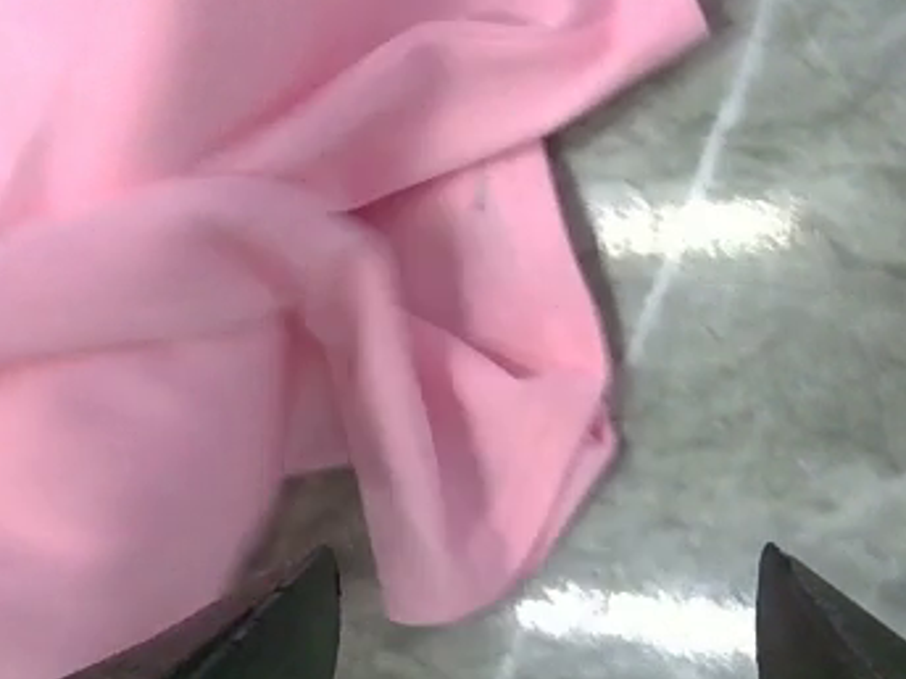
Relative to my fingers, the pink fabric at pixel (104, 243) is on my left.
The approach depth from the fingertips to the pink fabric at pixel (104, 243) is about 3.5 in.
